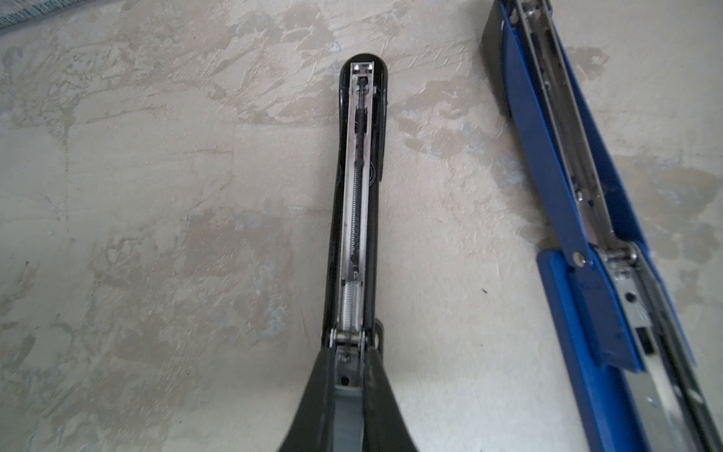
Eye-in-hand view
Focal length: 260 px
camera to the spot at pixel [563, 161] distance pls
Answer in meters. 0.125 m
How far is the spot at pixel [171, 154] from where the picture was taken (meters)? 0.175 m
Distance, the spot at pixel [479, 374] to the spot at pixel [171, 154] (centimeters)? 23.2 cm
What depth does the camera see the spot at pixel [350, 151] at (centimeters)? 13.5 cm
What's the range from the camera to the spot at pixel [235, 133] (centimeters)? 17.3 cm
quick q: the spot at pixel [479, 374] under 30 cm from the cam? Yes
